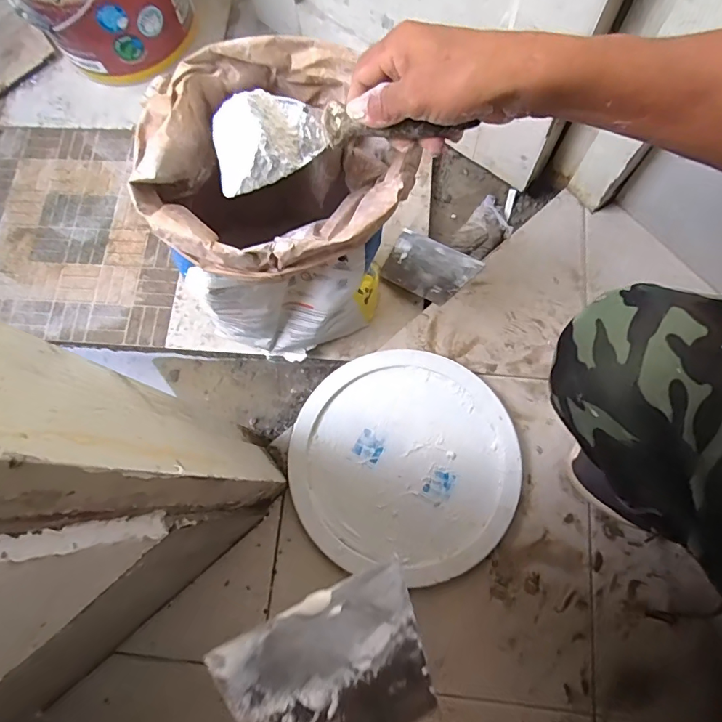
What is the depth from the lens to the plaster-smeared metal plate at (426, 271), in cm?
73.0
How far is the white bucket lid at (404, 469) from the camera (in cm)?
62.8
